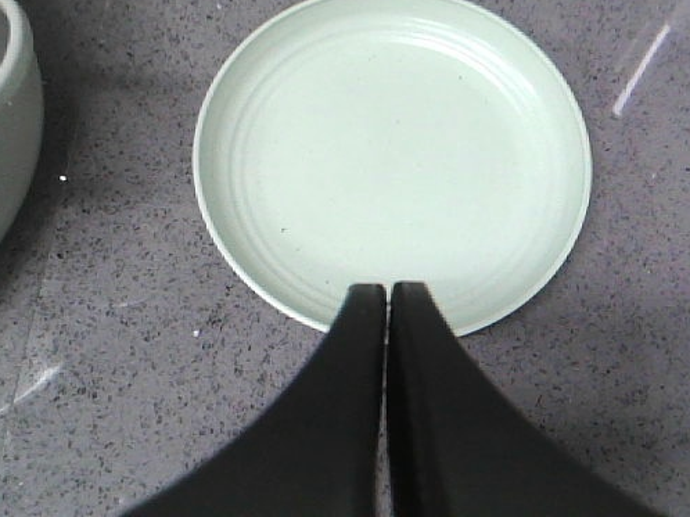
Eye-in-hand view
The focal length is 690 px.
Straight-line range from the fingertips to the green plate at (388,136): 0.25 metres.
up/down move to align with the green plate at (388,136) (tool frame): Down: 0.05 metres.
